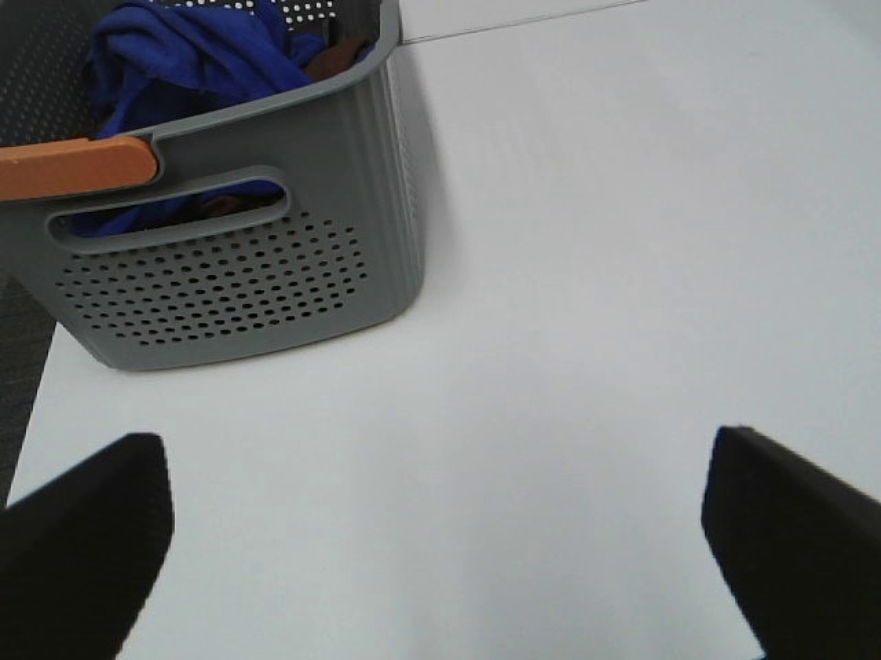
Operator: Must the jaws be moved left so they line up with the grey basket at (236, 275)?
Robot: Yes
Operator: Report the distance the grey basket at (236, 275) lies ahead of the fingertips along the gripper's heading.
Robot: 26.8 cm
